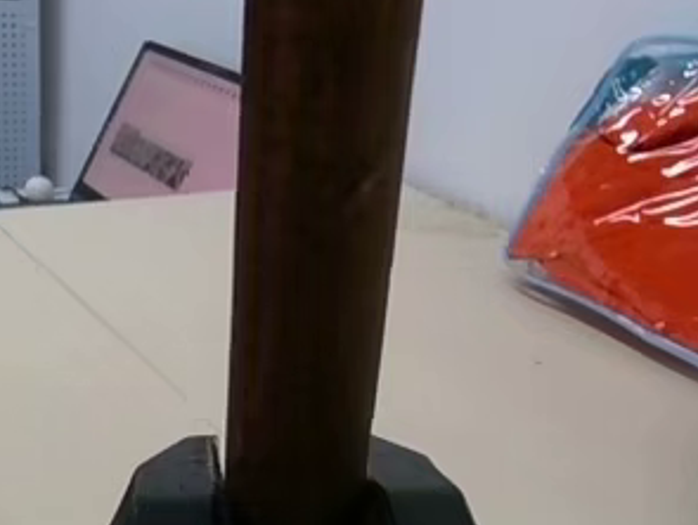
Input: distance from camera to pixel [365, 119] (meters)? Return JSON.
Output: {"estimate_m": 0.071}
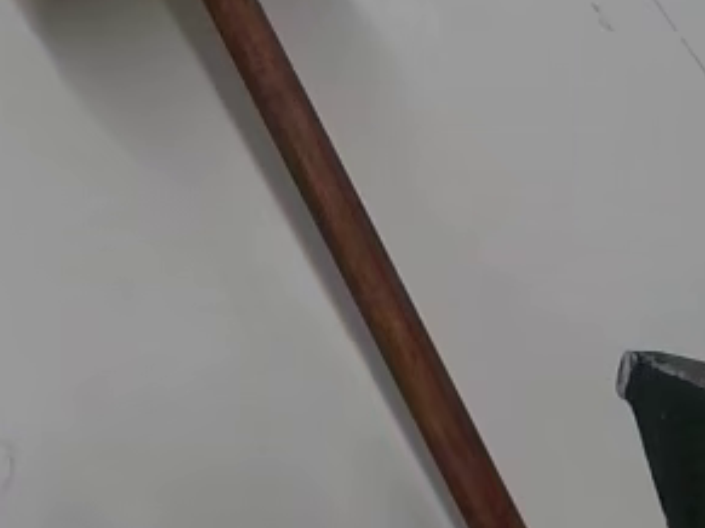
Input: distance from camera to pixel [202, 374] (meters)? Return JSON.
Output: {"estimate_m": 0.222}
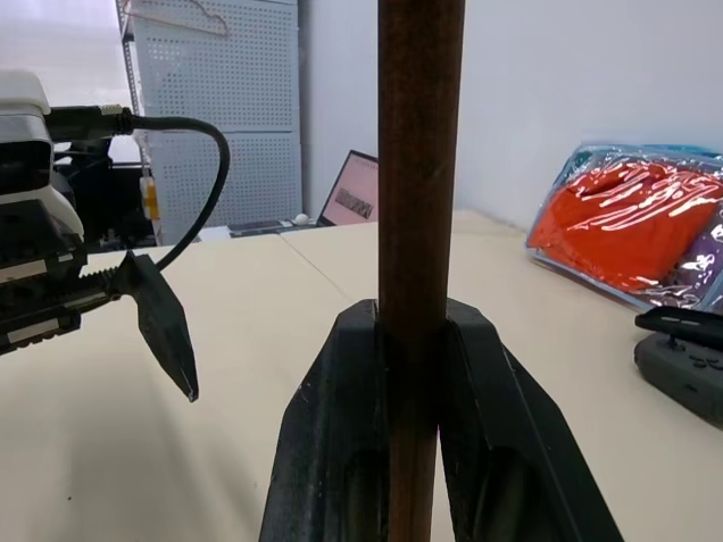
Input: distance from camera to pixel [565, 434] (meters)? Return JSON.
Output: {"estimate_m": 0.064}
